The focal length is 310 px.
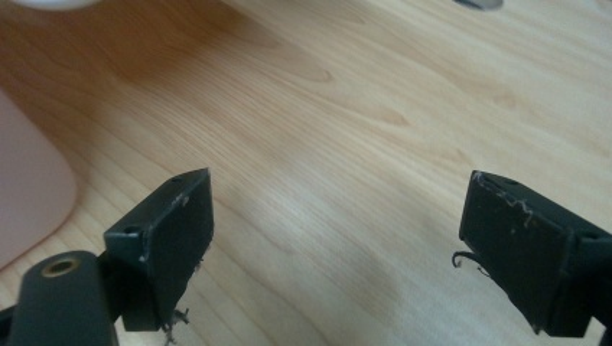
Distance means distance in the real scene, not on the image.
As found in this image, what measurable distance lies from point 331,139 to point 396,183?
39 millimetres

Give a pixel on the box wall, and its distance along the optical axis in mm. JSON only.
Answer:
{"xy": [29, 195], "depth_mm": 128}

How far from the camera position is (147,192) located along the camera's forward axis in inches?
5.27

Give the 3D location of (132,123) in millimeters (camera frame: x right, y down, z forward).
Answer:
(-85, -24, 153)

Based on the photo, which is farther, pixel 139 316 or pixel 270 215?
pixel 270 215

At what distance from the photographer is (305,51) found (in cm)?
19.4

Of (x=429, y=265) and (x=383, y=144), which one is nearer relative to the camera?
(x=429, y=265)

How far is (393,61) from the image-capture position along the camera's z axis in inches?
7.78

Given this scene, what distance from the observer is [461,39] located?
218 millimetres

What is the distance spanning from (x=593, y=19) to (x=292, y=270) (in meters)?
0.309

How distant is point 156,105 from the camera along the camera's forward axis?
0.160 m

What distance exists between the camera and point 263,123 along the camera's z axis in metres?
0.161

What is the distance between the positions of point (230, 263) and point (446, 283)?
0.087 m

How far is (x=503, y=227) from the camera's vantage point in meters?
0.079

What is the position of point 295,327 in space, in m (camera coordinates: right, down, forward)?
(-0.004, 0.056, 0.113)

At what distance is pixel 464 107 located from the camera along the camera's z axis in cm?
18.2

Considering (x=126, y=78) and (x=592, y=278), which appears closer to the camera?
(x=592, y=278)

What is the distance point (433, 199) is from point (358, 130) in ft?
0.167
